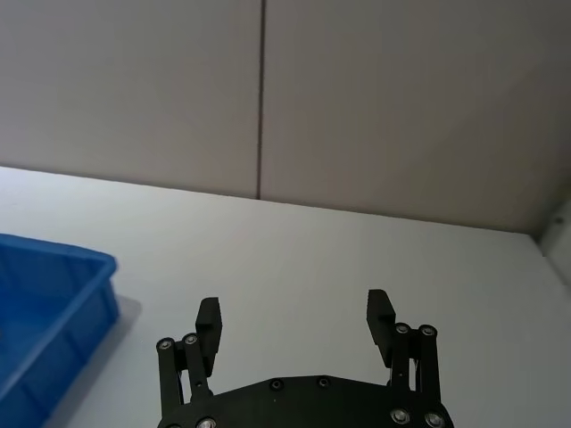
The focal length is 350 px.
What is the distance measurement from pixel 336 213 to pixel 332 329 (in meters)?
0.214

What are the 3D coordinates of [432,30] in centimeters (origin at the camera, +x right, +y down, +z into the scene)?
(17.2, -21.3, 40.3)

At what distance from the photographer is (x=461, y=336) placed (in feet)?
1.229

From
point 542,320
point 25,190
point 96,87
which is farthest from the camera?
point 25,190

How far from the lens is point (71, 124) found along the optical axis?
554 mm

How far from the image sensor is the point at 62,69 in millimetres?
504

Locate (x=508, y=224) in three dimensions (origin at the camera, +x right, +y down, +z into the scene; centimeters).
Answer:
(34.5, 1.5, 53.3)

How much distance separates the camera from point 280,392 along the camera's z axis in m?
0.109

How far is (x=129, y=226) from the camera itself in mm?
494

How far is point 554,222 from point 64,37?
2.383ft

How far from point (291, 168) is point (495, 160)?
28.6 centimetres

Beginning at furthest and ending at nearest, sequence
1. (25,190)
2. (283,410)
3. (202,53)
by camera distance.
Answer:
(25,190) → (202,53) → (283,410)

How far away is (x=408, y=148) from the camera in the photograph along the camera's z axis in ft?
1.610

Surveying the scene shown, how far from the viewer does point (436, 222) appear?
1.815 ft

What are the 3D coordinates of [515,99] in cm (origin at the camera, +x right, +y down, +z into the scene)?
(28.6, -14.2, 43.0)

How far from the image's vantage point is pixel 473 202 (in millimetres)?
522

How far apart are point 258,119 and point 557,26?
362mm

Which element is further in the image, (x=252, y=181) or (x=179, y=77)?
(x=252, y=181)

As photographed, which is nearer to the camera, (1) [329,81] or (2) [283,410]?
(2) [283,410]

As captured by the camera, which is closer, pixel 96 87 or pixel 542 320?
pixel 542 320

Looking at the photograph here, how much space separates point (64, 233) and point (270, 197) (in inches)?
11.76

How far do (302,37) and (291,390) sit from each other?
0.421 m

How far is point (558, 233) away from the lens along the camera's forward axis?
0.474m
